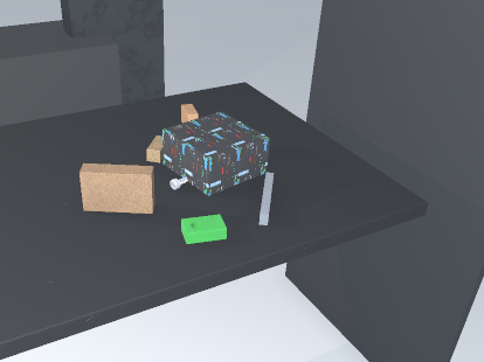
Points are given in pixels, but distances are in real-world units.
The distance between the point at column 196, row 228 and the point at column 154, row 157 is 24 cm.
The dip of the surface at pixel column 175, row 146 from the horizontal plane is 89°.
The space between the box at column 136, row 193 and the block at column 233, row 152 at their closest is 9 cm.
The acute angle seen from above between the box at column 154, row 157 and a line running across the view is 80°.
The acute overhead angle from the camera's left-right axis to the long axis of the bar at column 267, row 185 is 84°.
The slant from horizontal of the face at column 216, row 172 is 90°.
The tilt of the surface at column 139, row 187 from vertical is 0°.
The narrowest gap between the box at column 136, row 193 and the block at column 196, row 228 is 6 cm.
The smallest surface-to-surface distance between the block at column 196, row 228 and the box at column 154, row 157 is 22 cm.
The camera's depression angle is 31°.
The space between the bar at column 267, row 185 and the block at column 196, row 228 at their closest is 6 cm.
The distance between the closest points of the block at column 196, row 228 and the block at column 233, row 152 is 9 cm.
